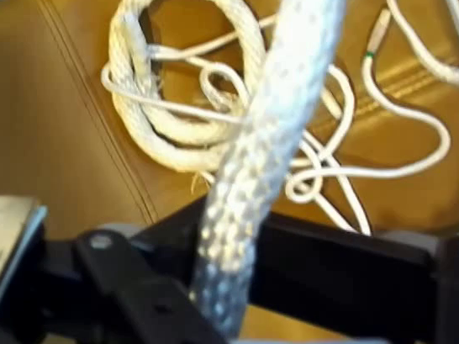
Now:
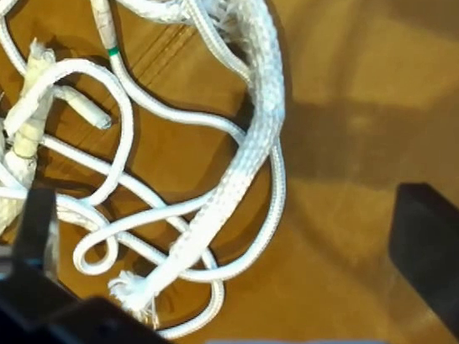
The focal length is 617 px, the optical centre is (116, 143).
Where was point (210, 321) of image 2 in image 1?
hidden
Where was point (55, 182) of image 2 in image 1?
hidden
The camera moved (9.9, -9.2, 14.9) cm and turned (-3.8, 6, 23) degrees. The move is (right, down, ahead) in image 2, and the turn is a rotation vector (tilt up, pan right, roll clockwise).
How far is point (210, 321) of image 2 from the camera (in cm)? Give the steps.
In image 1: hidden, so can't triangulate
Depth by eye ≈ 35.8 cm
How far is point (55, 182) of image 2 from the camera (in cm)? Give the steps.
In image 1: hidden, so can't triangulate
Depth by eye ≈ 34.6 cm
